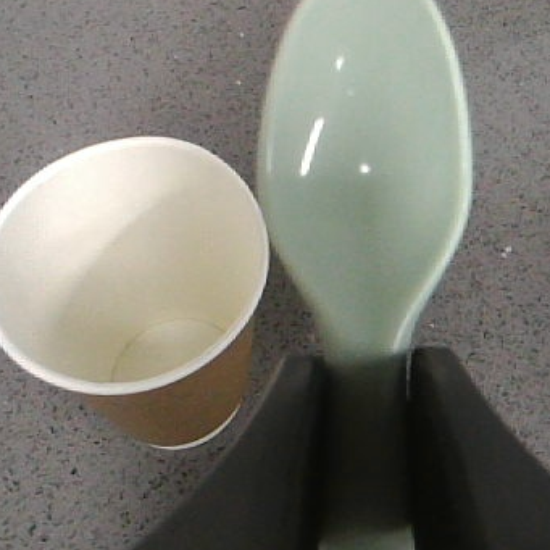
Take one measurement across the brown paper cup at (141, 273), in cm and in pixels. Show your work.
Physical span ~ 8.5 cm
Edges: (69, 391), (215, 155)
Apparent span = sqrt((215 - 69)**2 + (391 - 155)**2) = 278 px
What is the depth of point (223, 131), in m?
0.425
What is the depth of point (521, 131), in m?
0.434
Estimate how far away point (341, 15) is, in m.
0.140
